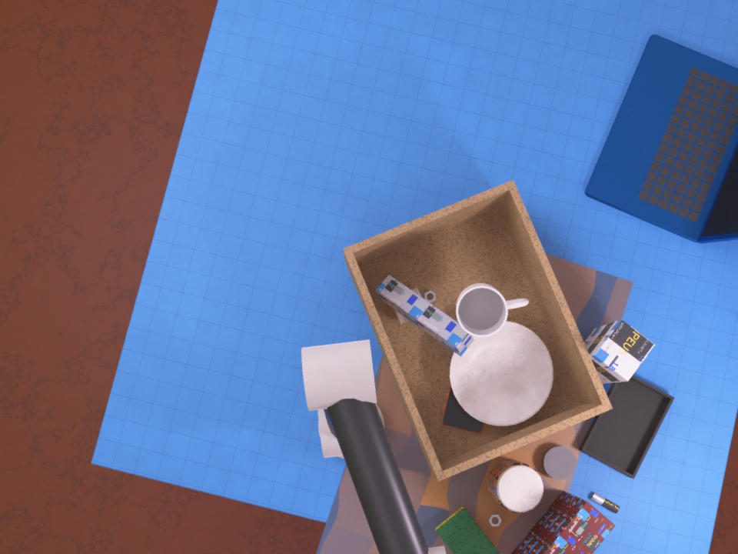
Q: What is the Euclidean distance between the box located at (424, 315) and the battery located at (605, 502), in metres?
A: About 0.45 m
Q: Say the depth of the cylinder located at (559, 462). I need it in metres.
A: About 1.78 m
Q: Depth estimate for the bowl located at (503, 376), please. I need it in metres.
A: About 1.81 m
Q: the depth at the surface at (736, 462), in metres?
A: About 2.64 m
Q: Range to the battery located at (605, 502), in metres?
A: About 1.78 m
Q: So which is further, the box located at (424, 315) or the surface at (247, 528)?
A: The surface at (247, 528)
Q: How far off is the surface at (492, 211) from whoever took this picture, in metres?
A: About 1.86 m
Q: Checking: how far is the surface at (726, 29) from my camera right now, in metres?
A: About 1.90 m
